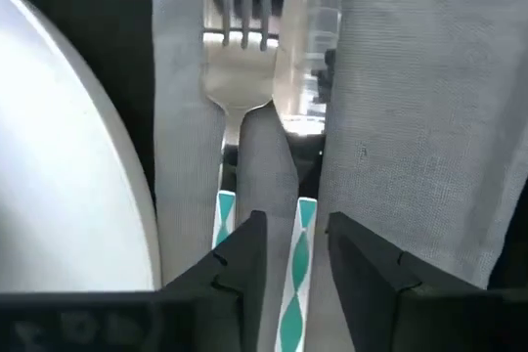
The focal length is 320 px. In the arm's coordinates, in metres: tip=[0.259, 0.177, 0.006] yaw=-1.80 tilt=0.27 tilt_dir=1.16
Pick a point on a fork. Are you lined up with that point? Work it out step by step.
Fork: at (240, 35)
Going straight down, the gripper lands at: (309, 216)
Offset right in the picture ≈ -0.027 m
Offset up in the picture ≈ 0.063 m
Picture right, in the arm's axes = (cos(yaw), sin(yaw)) = (cos(-1.80), sin(-1.80)) = (-0.227, -0.974)
Picture up, in the arm's axes = (-sin(yaw), cos(yaw)) = (0.974, -0.227)
Move = offset right · picture right + offset up · picture up = -0.027 · (-0.227, -0.974) + 0.063 · (0.974, -0.227) = (0.067, 0.012) m
Target = tip + move = (0.259, 0.177) + (0.067, 0.012) = (0.326, 0.189) m
Length of the move = √(0.067² + 0.012²) = 0.068 m
Lined up (within 0.02 m)? 0.068 ≥ 0.02, so no
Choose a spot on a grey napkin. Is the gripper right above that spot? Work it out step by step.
Grey napkin: at (455, 65)
Going straight down, the gripper lands at: (309, 216)
Offset right in the picture ≈ 0.042 m
Offset up in the picture ≈ 0.054 m
Picture right, in the arm's axes = (cos(yaw), sin(yaw)) = (cos(-1.80), sin(-1.80)) = (-0.227, -0.974)
Picture up, in the arm's axes = (-sin(yaw), cos(yaw)) = (0.974, -0.227)
Move = offset right · picture right + offset up · picture up = 0.042 · (-0.227, -0.974) + 0.054 · (0.974, -0.227) = (0.043, -0.053) m
Target = tip + move = (0.259, 0.177) + (0.043, -0.053) = (0.302, 0.124) m
Length of the move = √(0.043² + (-0.053)²) = 0.068 m
Lined up (within 0.02 m)? 0.068 ≥ 0.02, so no
